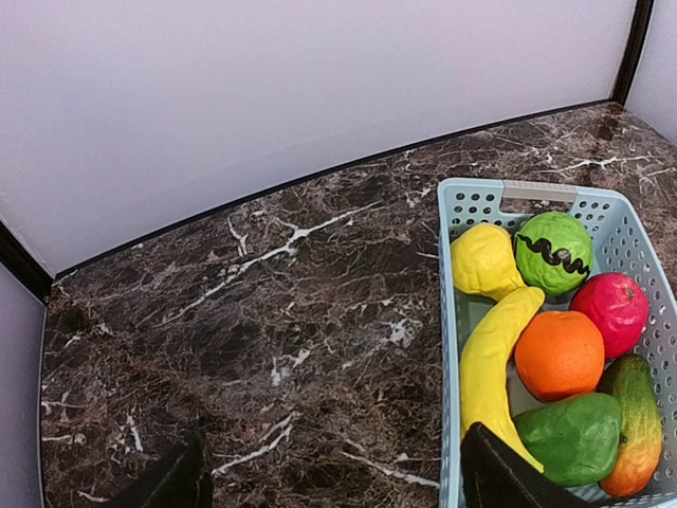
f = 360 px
Identify which of the basket at (x=471, y=201) and the glossy round orange at (x=561, y=346) is closer to the gripper's fingertips. Format: JSON
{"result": "glossy round orange"}

From the gripper, is the food at (x=488, y=349) toward the right or left edge of the image? Format: JSON
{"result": "right"}

Which way, closer to the camera or farther from it, must the basket at (x=471, y=201) be carried to arrive at the food at (x=488, y=349)? Format: JSON
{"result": "closer"}

in the picture, is the basket at (x=471, y=201) down or up relative to the food at (x=488, y=349)? Format: JSON
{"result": "up"}

